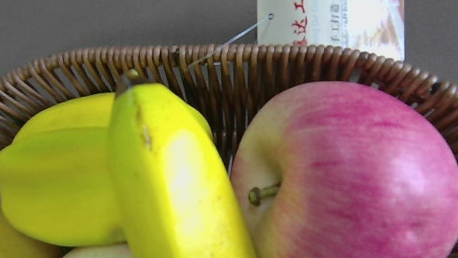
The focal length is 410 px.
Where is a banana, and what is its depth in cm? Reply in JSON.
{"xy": [185, 229], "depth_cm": 12.6}
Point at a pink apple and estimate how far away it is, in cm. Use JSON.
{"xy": [360, 221], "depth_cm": 12.1}
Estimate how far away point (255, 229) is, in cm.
14.3
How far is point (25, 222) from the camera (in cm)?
17.3
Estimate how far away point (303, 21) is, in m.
0.188
